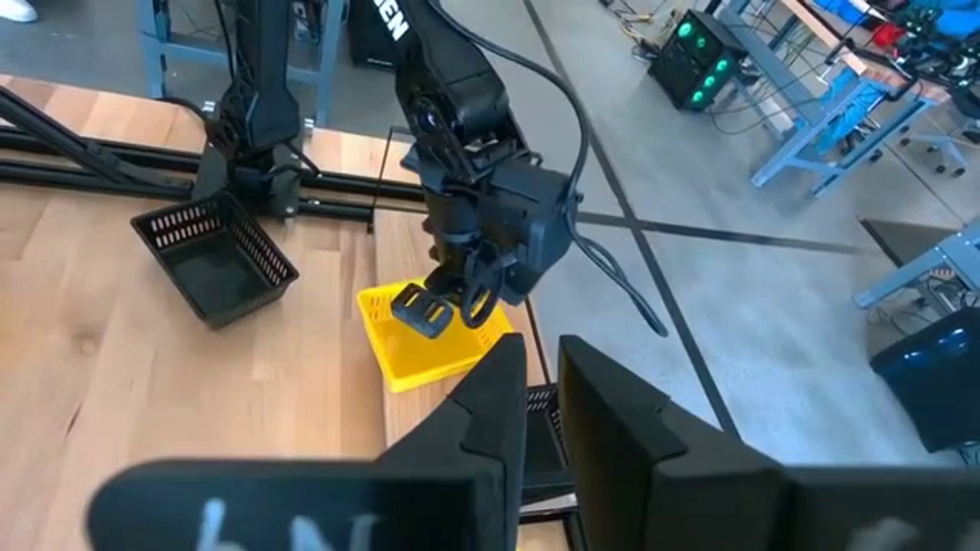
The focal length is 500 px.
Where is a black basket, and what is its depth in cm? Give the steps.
Pixel: (548, 482)
Endpoints: (548, 384), (548, 498)
Span in the image = 498 - 384 = 114 px
Real span ≈ 11.9 cm
Distance = focal length · real span / span in the image = 500 · 11.9 / 114 = 52.2 cm
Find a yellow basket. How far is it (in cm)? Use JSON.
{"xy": [420, 360], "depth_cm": 56.6}
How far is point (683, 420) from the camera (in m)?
0.07
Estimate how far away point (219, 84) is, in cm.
202.0
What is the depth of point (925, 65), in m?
2.62
